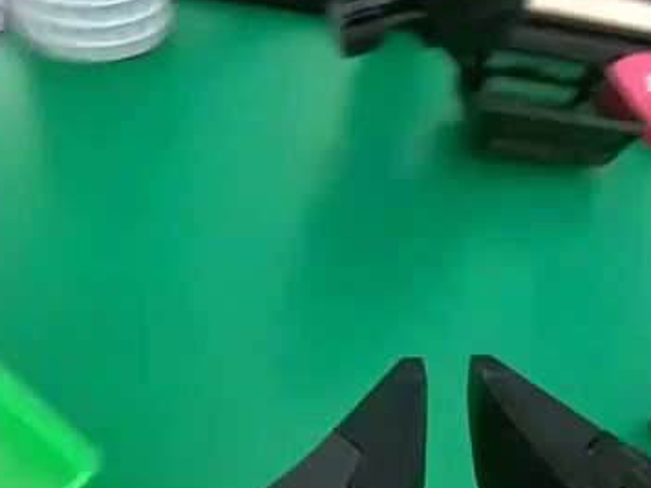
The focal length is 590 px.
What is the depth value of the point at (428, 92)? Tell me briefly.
0.559 m, roughly.
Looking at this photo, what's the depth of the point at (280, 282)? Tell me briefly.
Approximately 0.394 m.
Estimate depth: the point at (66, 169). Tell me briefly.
Somewhere near 0.445 m.
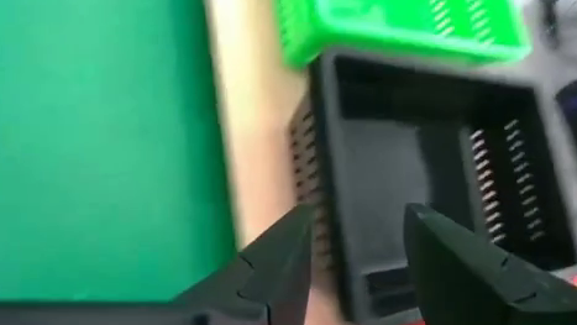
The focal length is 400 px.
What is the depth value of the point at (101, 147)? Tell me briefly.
0.218 m, roughly.
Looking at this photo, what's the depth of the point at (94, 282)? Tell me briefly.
Approximately 0.202 m.
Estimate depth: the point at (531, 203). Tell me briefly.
Somewhere near 0.225 m.
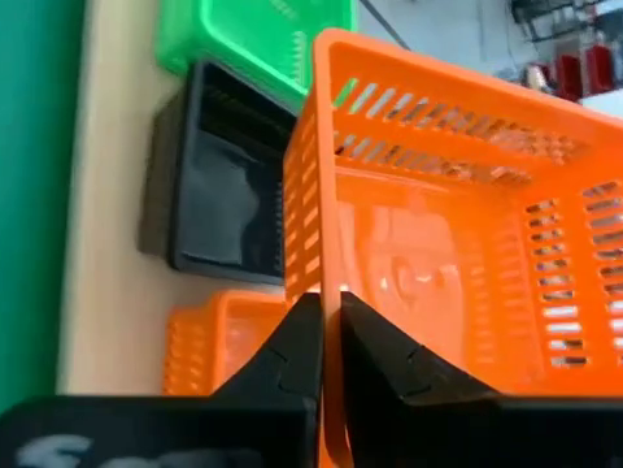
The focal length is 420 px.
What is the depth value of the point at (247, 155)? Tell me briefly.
0.301 m, roughly.
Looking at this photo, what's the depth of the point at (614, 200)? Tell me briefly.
Approximately 0.188 m.
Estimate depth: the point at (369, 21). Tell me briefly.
Somewhere near 2.461 m.
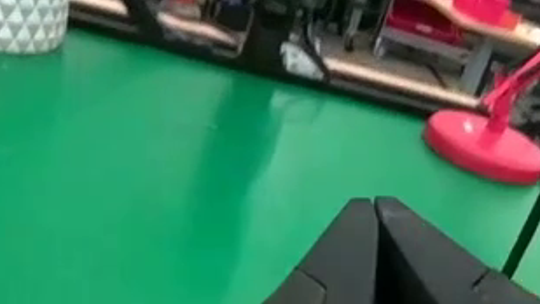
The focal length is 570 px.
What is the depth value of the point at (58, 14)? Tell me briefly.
0.605 m, roughly.
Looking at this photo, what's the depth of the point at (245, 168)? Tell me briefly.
Approximately 0.492 m.
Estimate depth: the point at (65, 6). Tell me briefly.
Somewhere near 0.611 m.
